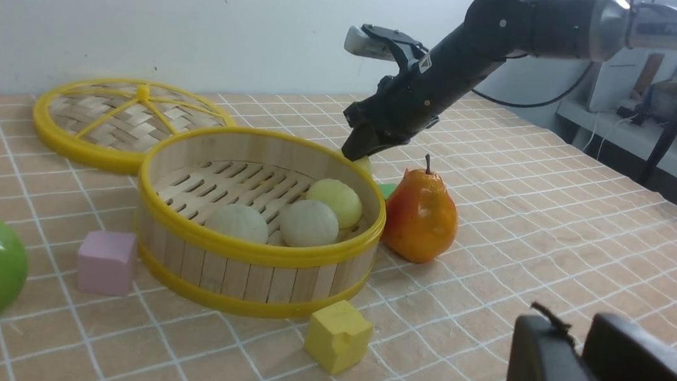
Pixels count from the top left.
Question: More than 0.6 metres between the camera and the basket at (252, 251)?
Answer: No.

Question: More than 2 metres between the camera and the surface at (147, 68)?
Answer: No.

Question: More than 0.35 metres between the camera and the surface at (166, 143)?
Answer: Yes.

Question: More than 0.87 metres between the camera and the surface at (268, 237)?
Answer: No.

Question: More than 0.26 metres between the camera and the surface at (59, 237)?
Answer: Yes.

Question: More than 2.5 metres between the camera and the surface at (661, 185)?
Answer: No.

